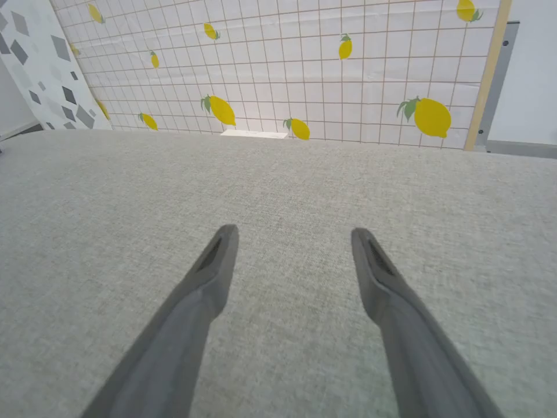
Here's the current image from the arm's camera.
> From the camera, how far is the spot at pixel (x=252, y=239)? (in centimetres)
17.0 centimetres
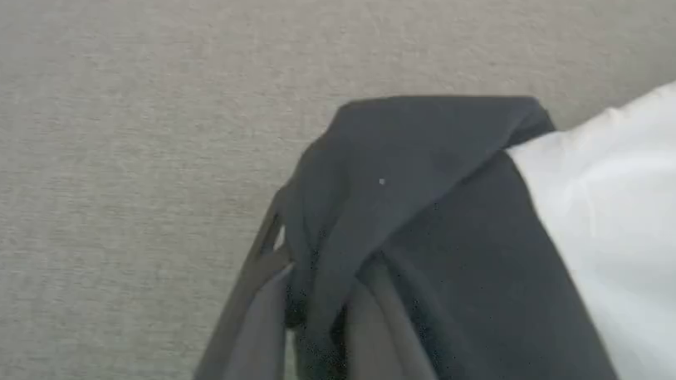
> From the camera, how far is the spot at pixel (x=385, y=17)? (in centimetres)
25.7 centimetres
